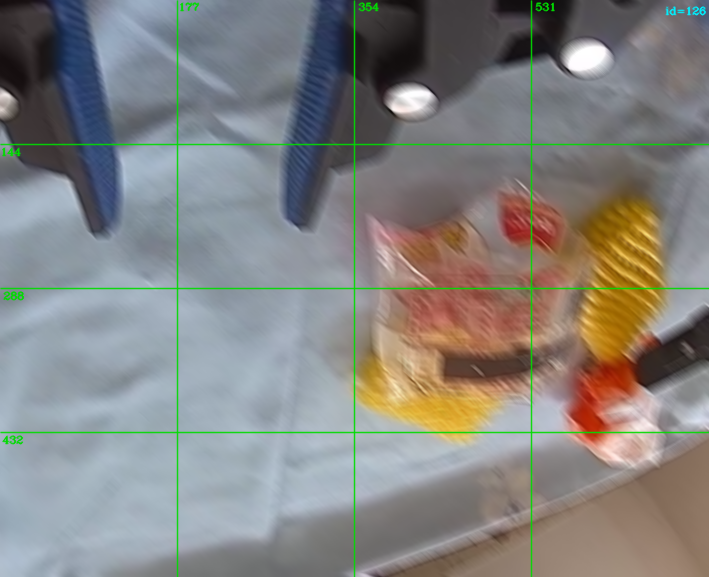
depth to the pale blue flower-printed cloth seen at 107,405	18.8 cm
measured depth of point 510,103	19.7 cm
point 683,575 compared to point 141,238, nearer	Point 141,238
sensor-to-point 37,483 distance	19.0 cm
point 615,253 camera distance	24.7 cm
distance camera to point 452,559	149.1 cm
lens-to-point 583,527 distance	155.2 cm
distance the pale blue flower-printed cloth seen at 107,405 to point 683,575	174.1 cm
